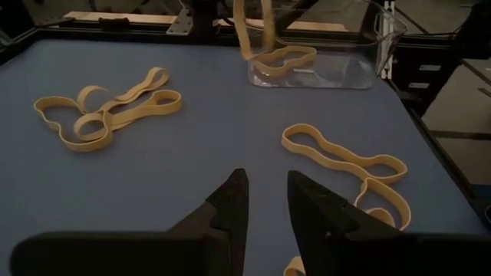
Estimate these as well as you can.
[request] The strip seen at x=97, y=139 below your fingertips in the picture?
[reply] No.
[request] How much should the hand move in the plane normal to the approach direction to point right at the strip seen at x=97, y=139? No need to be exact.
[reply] Left: 210mm and down: 55mm.
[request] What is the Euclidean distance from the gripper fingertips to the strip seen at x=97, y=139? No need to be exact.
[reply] 304mm.
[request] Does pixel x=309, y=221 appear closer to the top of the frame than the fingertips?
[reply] No.
